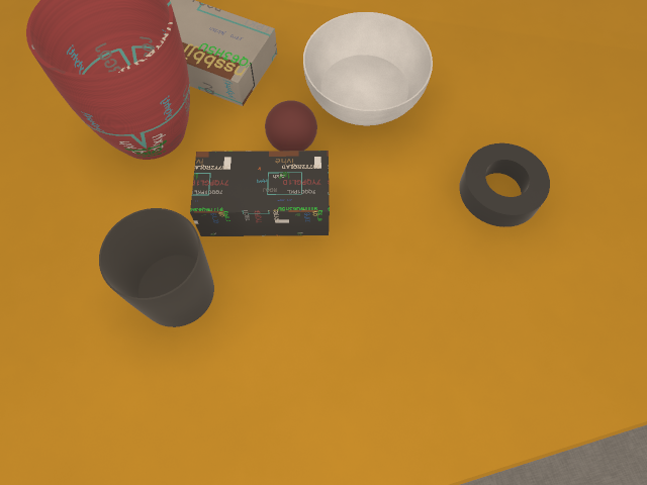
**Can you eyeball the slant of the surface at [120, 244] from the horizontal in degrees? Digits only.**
87

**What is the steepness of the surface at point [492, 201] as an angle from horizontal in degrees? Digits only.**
0

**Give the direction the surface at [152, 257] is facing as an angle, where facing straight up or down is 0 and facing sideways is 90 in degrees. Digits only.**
85

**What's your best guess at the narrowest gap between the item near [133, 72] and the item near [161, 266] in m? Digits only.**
0.069

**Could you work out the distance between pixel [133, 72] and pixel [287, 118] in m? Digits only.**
0.113

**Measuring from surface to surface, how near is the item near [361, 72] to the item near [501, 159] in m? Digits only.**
0.058

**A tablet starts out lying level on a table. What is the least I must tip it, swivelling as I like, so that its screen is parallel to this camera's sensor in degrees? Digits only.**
25

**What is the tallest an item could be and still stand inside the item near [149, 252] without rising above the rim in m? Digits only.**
0.061

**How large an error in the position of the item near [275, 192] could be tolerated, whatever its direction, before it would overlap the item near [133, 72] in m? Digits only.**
0.027

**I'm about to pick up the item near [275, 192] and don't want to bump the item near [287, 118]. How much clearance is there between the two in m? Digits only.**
0.014

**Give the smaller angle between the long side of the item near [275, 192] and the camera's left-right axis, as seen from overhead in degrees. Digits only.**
1

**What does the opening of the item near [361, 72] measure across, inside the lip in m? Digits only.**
0.097

